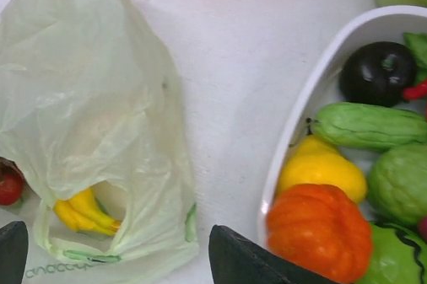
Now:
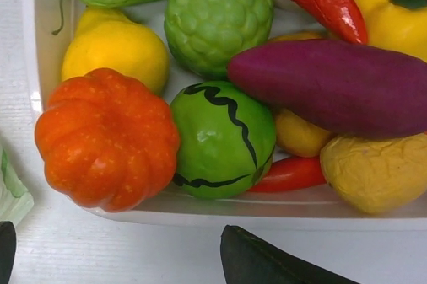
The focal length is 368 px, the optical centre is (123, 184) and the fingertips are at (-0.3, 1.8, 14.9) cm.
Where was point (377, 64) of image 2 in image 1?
out of view
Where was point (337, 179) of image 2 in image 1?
out of view
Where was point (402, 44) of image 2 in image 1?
out of view
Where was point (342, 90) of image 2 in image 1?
out of view
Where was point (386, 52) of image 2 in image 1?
out of view
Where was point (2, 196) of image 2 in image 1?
[178, 233]
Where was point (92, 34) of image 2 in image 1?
[320, 157]
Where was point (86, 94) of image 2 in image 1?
[326, 199]
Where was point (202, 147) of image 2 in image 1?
[382, 269]
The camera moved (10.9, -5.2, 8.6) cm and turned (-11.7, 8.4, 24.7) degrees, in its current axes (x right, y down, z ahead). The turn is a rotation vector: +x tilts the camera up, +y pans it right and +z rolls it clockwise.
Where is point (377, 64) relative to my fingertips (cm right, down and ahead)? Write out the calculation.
In image 1: out of view, so can't triangulate
Estimated depth ≈ 18.5 cm
Right of the camera ≈ 13.0 cm
Down from the camera ≈ -6.1 cm
From the fingertips = (right, down, depth) - fingertips = (13.0, -6.1, 18.5) - (-0.3, 1.8, 14.9) = (13.3, -7.9, 3.6) cm
Would closing now pinch that exact spot? no
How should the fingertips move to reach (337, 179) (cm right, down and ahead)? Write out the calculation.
In image 1: out of view, so can't triangulate
Estimated depth ≈ 22.2 cm
Right of the camera ≈ 13.1 cm
Down from the camera ≈ -0.3 cm
From the fingertips = (right, down, depth) - fingertips = (13.1, -0.3, 22.2) - (-0.3, 1.8, 14.9) = (13.4, -2.1, 7.3) cm
Would closing now pinch that exact spot? no
